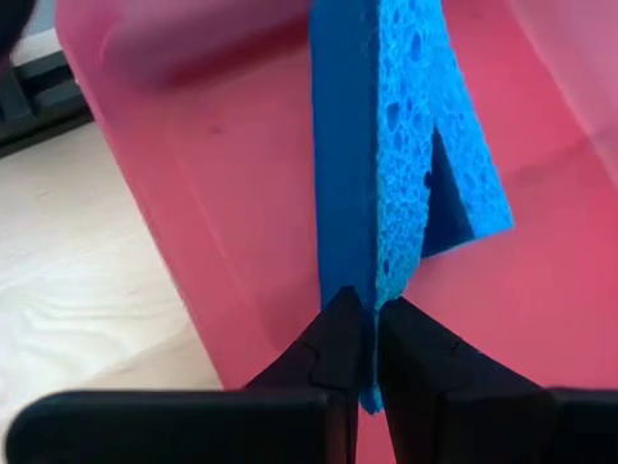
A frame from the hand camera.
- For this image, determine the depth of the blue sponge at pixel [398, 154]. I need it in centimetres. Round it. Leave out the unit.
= 9
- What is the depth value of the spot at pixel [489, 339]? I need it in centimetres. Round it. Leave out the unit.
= 17
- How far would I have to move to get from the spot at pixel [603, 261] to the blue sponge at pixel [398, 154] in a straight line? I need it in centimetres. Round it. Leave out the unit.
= 14
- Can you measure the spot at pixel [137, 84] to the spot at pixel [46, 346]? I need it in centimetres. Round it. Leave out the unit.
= 10
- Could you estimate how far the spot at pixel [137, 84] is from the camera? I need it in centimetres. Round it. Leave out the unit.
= 16
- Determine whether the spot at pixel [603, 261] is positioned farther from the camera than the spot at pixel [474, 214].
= Yes
